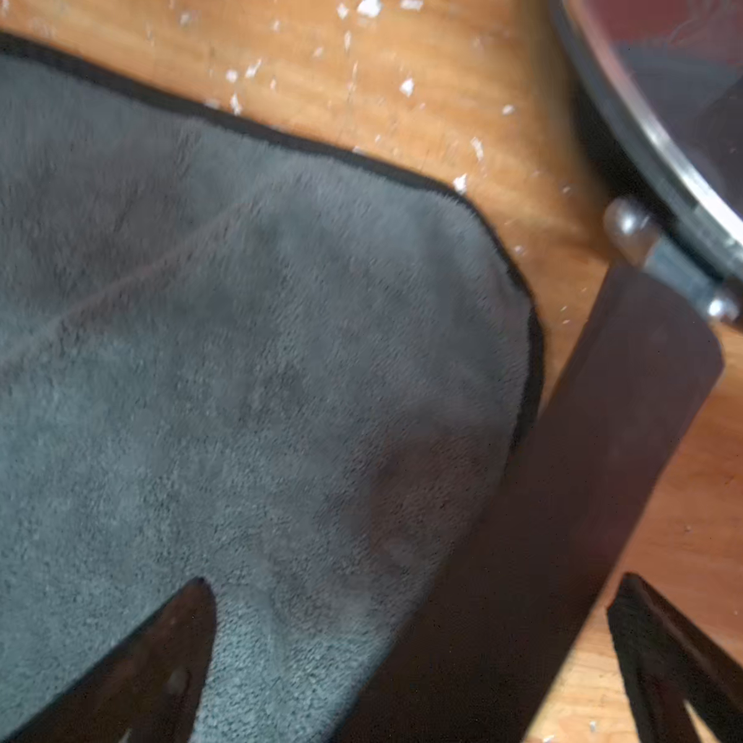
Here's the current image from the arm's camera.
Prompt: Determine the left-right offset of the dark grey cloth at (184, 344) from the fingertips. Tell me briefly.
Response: For the dark grey cloth: 9.5cm left.

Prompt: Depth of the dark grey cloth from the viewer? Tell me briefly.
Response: I'd estimate 16.7cm.

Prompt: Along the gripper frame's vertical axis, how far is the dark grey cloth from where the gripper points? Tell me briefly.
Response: Moving 1.9cm up aligns it.

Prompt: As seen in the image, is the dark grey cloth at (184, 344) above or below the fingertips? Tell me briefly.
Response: The dark grey cloth at (184, 344) appears above the fingertips in the image.

